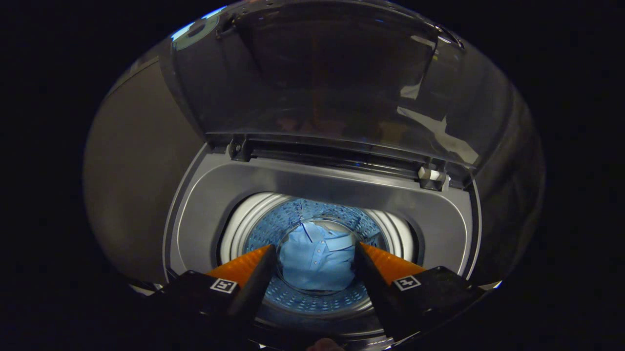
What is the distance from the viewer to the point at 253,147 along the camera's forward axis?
18.7cm
